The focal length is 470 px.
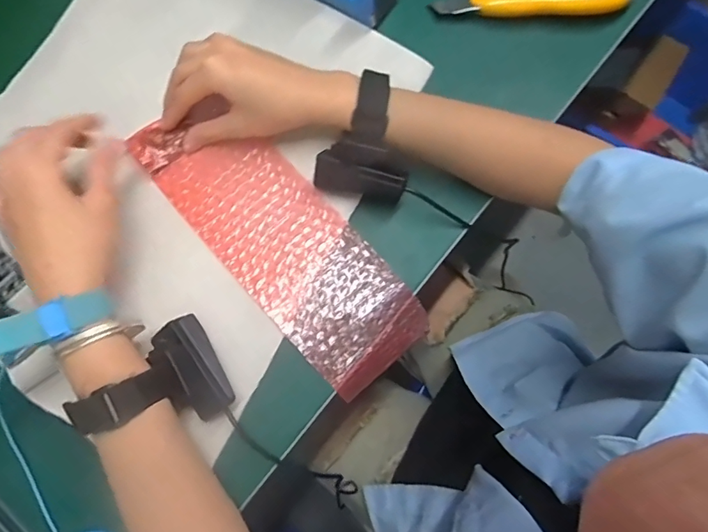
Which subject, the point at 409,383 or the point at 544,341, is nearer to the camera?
the point at 544,341

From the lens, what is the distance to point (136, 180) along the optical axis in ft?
1.274

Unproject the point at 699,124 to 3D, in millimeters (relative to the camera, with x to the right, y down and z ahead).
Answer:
(871, -357, 1184)

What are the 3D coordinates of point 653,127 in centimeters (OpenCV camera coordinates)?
(72.5, -33.5, 113.6)

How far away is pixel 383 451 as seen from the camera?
1.823ft

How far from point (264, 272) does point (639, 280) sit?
26.1cm

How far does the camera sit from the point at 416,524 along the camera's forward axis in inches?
19.13

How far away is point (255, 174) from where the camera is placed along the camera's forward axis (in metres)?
0.385

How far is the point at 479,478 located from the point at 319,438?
280 millimetres

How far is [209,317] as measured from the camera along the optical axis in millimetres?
367

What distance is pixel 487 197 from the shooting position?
0.382m

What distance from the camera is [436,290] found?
2.406ft

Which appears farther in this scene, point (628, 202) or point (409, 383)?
point (409, 383)

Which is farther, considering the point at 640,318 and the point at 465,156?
the point at 465,156

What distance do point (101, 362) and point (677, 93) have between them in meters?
1.419

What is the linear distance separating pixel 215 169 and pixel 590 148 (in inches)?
11.59

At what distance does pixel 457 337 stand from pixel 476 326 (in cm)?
2.7

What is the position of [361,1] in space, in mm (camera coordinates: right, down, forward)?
(7, -221, 392)

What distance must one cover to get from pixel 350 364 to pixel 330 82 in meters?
0.212

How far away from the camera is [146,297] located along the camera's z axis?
1.230 feet

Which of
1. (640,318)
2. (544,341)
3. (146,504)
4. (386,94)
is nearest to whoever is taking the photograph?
(146,504)

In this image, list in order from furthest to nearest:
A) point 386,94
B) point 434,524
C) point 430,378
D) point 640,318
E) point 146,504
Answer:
1. point 430,378
2. point 434,524
3. point 386,94
4. point 640,318
5. point 146,504

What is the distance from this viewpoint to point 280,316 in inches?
13.97
